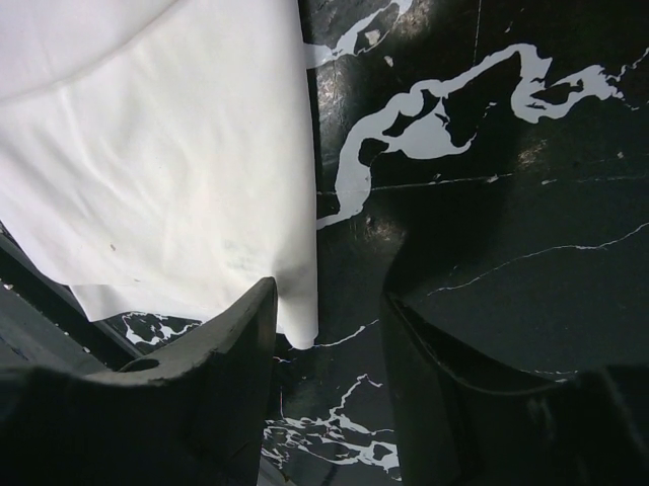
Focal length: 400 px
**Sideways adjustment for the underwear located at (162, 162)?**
Estimate: 2.3in to the left.

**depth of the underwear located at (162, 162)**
Close to 5.7in.

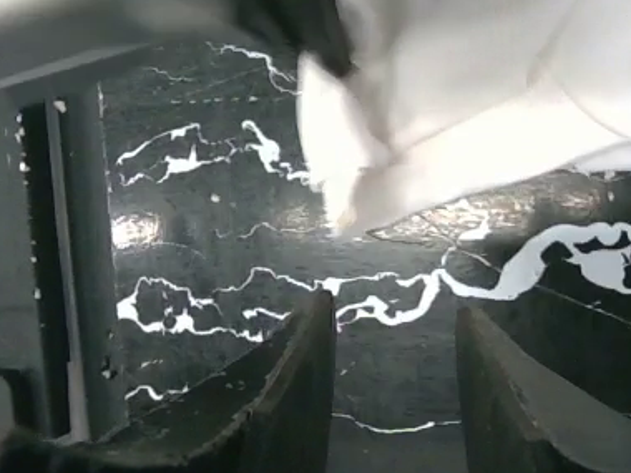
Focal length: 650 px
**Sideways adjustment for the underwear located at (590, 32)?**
Estimate: 2.5in to the right.

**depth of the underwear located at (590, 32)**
Close to 7.9in.

